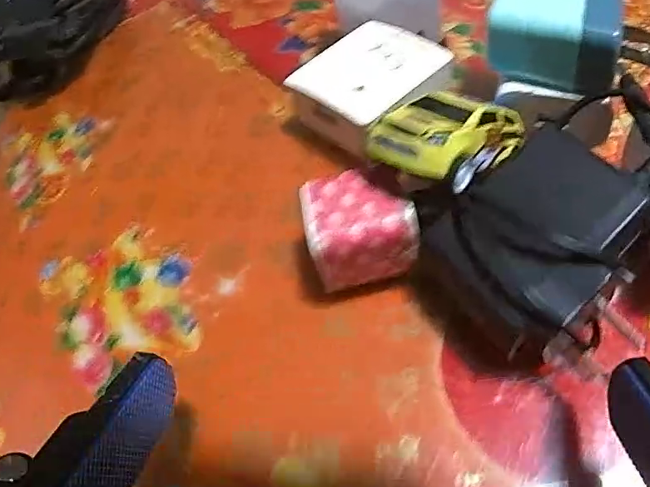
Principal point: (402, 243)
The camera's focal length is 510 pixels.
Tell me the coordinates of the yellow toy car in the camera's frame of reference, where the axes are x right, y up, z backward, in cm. (1.5, 2.4, -15.0)
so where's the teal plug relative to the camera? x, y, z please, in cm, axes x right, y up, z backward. (5.7, 6.2, -16.7)
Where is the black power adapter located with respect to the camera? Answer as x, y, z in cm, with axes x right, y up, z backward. (4.0, -0.9, -13.7)
